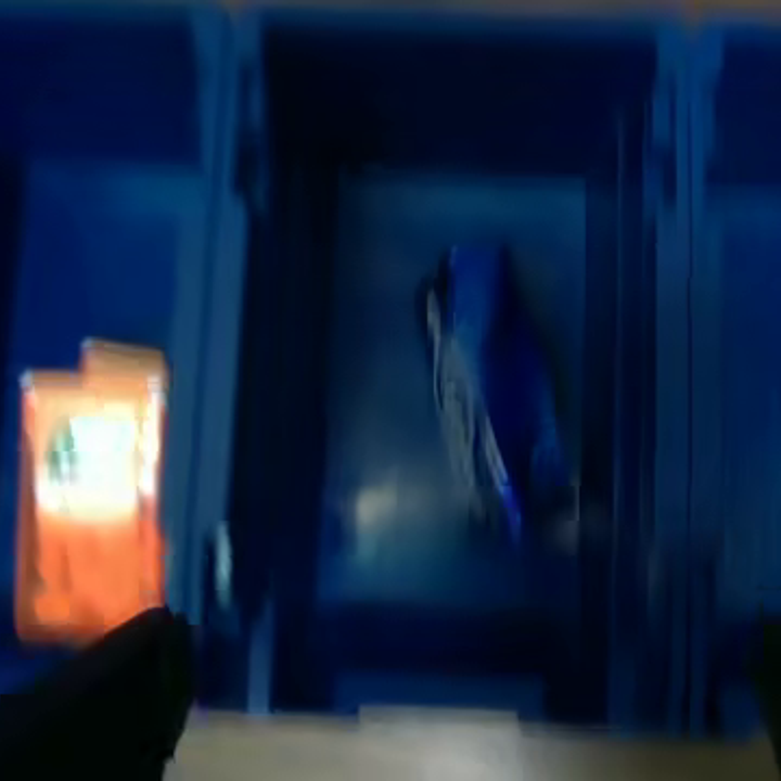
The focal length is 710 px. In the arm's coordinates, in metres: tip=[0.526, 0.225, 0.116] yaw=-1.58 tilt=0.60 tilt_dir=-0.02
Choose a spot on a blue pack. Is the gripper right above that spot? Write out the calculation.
Blue pack: pixel (497, 411)
Spot straight below the gripper: (483, 537)
Gap right in the picture ≈ 0.004 m
Gap up in the picture ≈ 0.037 m
Picture right, in the arm's axes = (cos(yaw), sin(yaw)) = (cos(-1.58), sin(-1.58)) = (-0.009, -1.000)
Picture up, in the arm's axes = (-sin(yaw), cos(yaw)) = (1.000, -0.009)
Move = gap right * picture right + gap up * picture up = 0.004 * (-0.009, -1.000) + 0.037 * (1.000, -0.009) = (0.037, -0.004) m
Goal = tip + move = (0.526, 0.225) + (0.037, -0.004) = (0.563, 0.221) m
Length of the move = sqrt(0.037^2 + (-0.004)^2) = 0.037 m
Lined up (within 0.02 m)? 0.037 >= 0.02, so no
